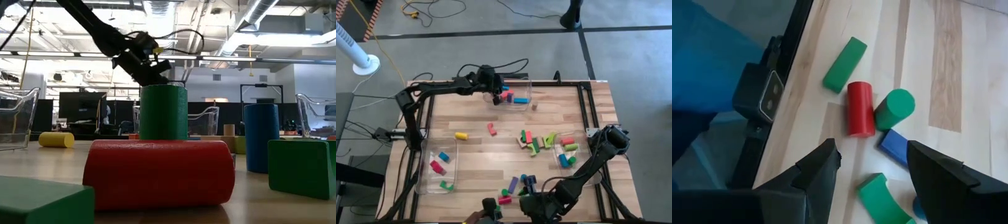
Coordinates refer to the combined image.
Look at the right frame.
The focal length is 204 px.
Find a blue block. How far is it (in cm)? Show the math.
Pixel: (896, 147)
Edge pixels: (891, 157), (905, 138)
Span in pixels = √((905 − 891)² + (157 − 138)²) = 24 px
True span ≈ 2.7 cm
Distance = focal length × true span ÷ span in pixels = 204 × 2.7 ÷ 24 = 23.0 cm
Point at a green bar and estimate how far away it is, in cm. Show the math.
Pixel: (845, 64)
Edge pixels: (836, 59), (853, 71)
Span in pixels = √((853 − 836)² + (71 − 59)²) = 21 px
True span ≈ 2.6 cm
Distance = focal length × true span ÷ span in pixels = 204 × 2.6 ÷ 21 = 25.3 cm
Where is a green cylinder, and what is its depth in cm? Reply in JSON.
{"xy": [894, 109], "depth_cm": 19.2}
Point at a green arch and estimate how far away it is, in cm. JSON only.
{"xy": [882, 196], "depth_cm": 21.2}
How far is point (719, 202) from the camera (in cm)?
3.6
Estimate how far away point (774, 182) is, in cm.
6.2
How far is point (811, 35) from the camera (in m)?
0.27
